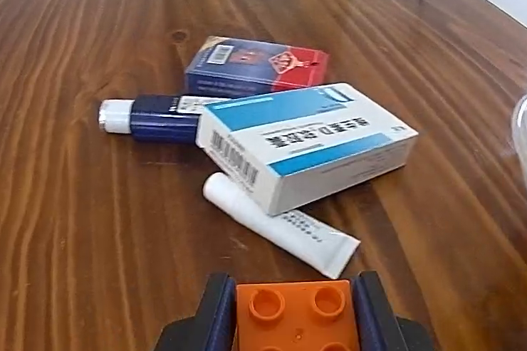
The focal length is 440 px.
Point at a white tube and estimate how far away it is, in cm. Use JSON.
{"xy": [281, 223], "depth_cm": 19.8}
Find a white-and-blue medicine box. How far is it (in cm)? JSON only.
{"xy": [305, 141], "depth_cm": 20.8}
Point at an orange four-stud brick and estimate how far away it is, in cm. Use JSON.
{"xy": [298, 349], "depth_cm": 10.1}
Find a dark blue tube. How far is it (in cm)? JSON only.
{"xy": [149, 117], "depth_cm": 24.0}
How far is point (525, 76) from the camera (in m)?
0.389
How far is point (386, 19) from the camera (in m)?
0.442
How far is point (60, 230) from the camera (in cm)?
19.7
